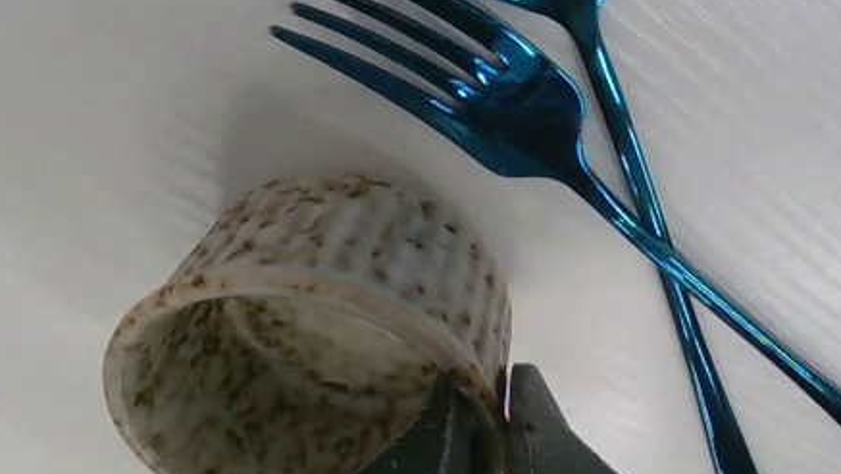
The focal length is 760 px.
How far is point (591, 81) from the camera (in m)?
0.133
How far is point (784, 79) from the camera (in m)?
0.137
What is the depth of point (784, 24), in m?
0.131
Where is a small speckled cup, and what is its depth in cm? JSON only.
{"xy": [303, 334], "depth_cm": 16.3}
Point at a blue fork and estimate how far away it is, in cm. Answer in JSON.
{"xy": [503, 103], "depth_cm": 13.5}
